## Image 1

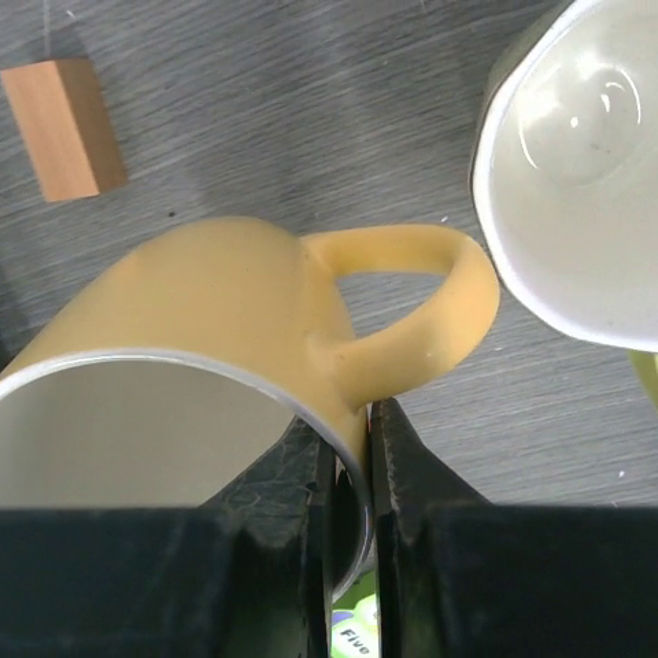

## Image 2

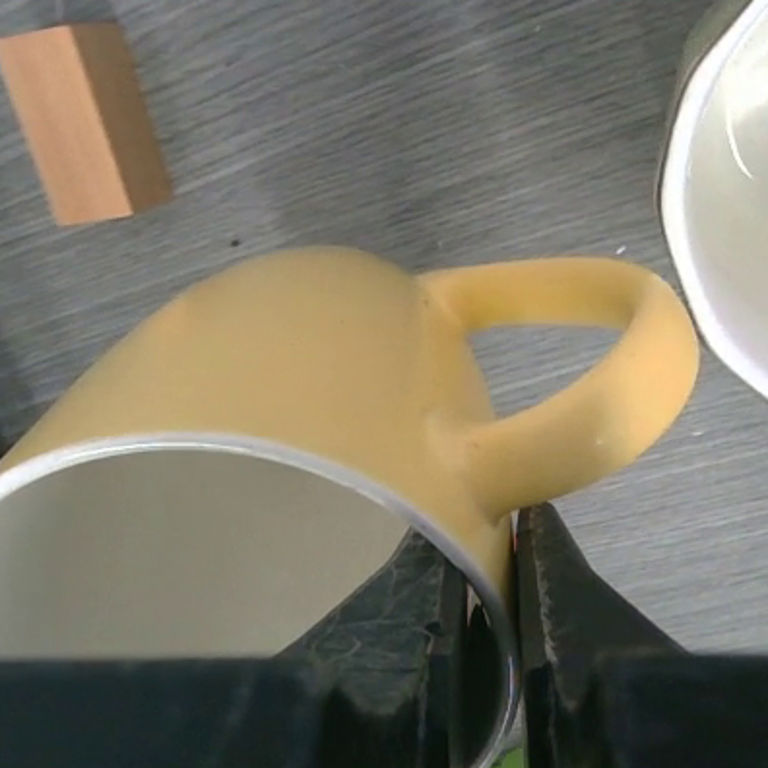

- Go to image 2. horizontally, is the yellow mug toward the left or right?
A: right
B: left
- B
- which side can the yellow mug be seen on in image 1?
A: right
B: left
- B
